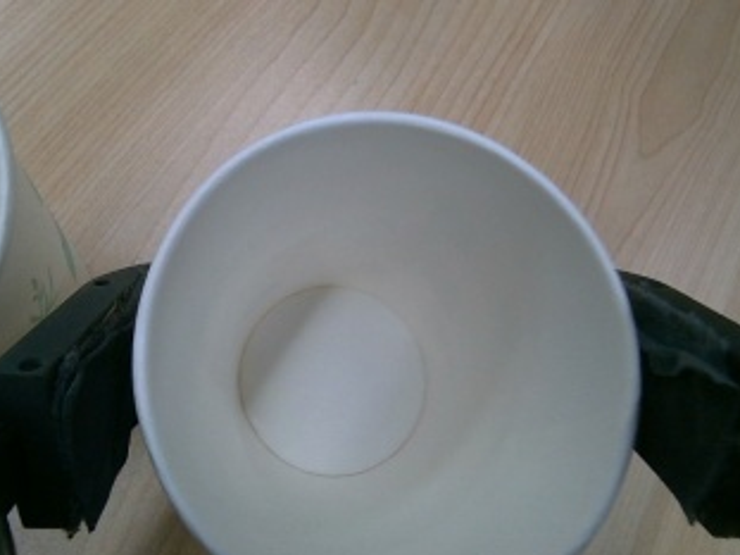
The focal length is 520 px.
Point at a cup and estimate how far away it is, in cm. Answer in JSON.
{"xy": [386, 360], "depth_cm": 14.7}
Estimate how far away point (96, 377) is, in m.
0.074
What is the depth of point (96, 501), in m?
0.075
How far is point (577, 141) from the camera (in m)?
0.182
